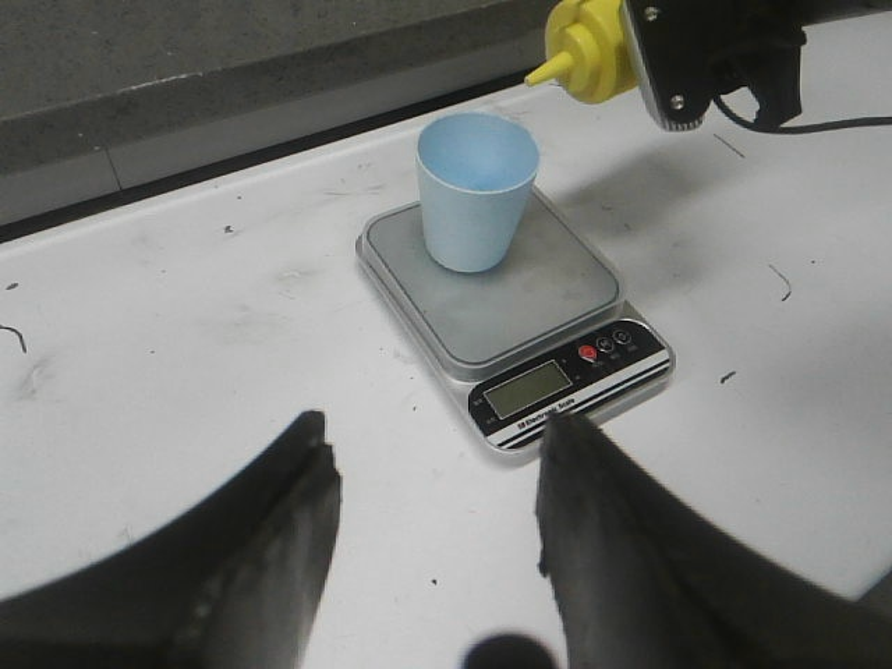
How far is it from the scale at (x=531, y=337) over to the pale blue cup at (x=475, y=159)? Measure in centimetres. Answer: 12.0 centimetres
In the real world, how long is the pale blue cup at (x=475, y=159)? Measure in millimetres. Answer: Probably 99 millimetres.
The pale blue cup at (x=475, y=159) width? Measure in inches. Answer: Around 2.5 inches, I'd say.
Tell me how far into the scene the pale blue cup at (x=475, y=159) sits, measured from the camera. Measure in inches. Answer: It's 17.3 inches away.
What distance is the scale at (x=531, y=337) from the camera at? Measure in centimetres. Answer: Somewhere near 42.7 centimetres.
